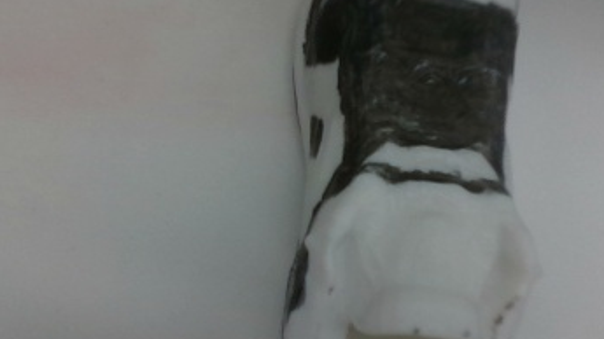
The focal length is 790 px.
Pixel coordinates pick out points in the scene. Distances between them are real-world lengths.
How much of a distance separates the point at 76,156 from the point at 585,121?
0.445 ft

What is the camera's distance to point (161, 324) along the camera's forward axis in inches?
8.12

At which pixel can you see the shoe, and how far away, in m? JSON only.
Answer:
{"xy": [412, 138], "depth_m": 0.160}

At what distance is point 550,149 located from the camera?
21.4 cm

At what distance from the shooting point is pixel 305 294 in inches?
5.97

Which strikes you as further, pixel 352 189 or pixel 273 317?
pixel 273 317

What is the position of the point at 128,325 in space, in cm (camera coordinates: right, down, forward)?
(-4.5, 4.0, 20.6)

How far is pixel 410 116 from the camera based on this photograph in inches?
6.42

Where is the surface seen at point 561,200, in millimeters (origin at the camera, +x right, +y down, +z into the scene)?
(71, 8, 213)

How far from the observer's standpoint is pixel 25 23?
207 mm

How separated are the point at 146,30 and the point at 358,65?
2.63 inches

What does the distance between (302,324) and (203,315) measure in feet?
0.202

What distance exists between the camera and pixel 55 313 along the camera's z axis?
20.4cm

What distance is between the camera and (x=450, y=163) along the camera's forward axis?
158 millimetres

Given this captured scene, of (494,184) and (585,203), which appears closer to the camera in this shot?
(494,184)

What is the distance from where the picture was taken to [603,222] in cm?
21.4
